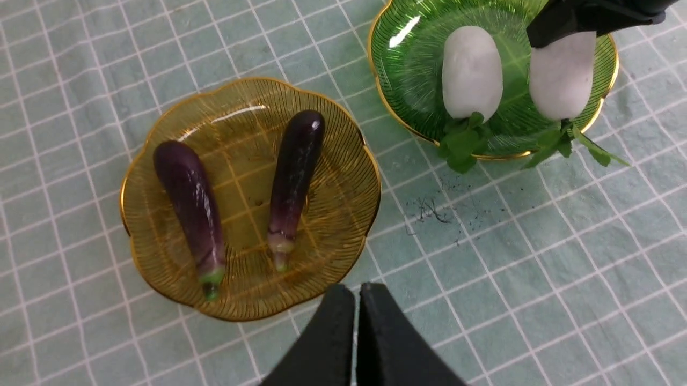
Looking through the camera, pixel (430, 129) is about 49 centimeters away.
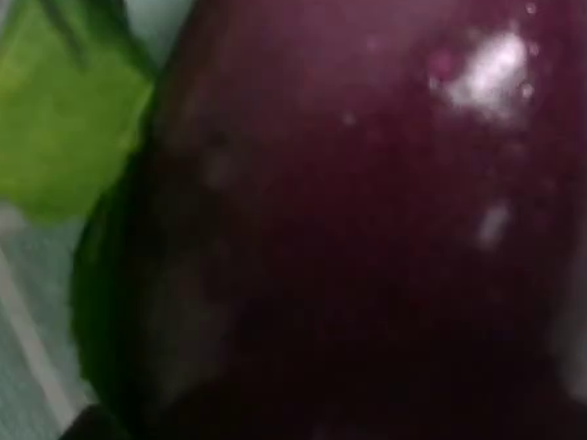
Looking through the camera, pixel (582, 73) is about 9 centimeters away.
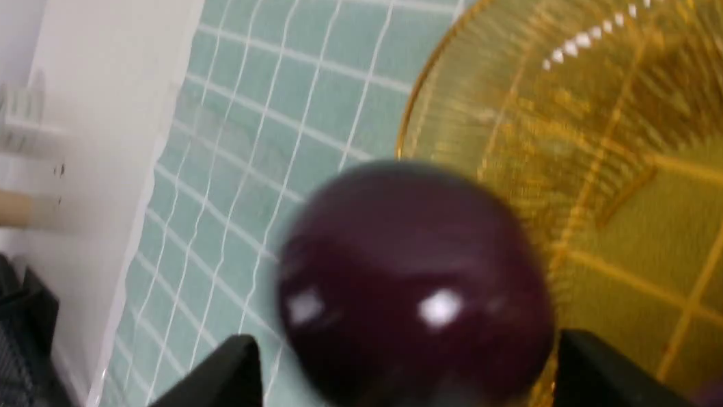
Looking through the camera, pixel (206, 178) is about 45 centimeters away.
